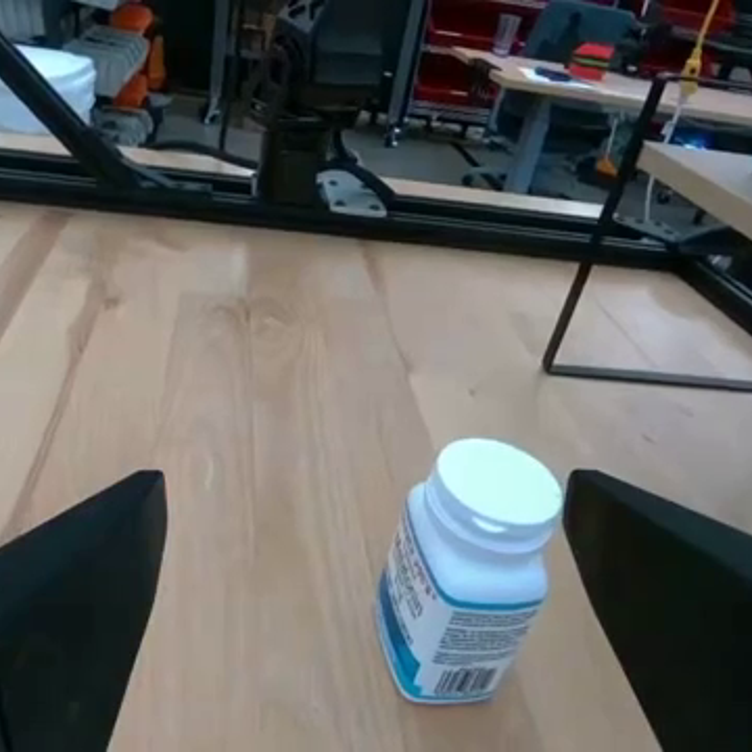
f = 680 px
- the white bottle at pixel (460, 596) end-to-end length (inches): 4
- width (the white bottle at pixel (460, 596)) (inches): 2
